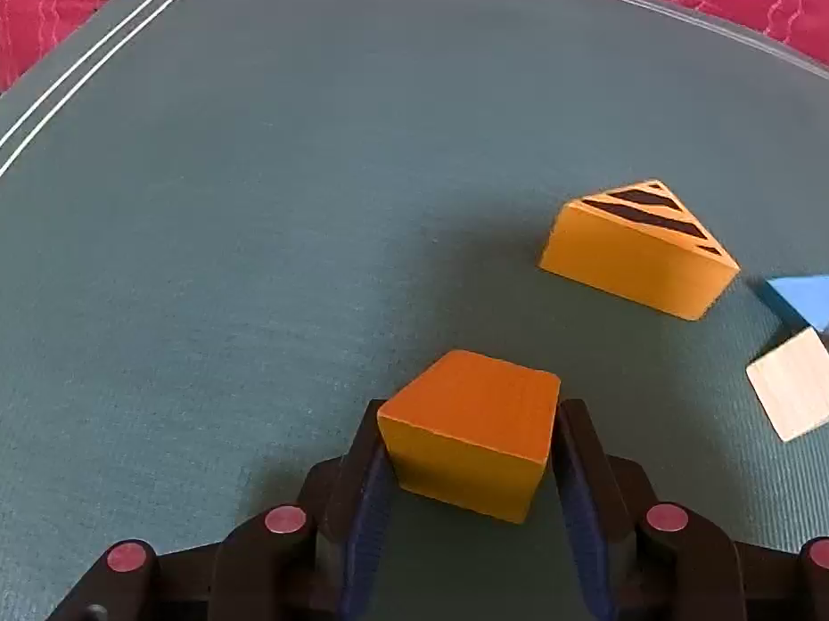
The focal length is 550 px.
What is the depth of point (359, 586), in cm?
7.3
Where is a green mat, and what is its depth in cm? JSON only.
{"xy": [210, 270], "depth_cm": 15.3}
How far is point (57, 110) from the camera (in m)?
0.186
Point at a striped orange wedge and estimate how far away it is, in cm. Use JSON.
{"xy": [638, 251], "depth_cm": 16.8}
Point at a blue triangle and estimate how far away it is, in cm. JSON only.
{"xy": [816, 296], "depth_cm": 16.6}
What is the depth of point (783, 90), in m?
0.361
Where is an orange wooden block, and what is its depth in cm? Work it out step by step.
Pixel: (468, 433)
Endpoints: (379, 407), (549, 453)
Apparent size = √((549 - 379)² + (453 - 407)²) = 176 px
True size ≈ 3.3 cm
Depth = focal length × true size / apparent size = 550 × 3.3 / 176 = 10.3 cm
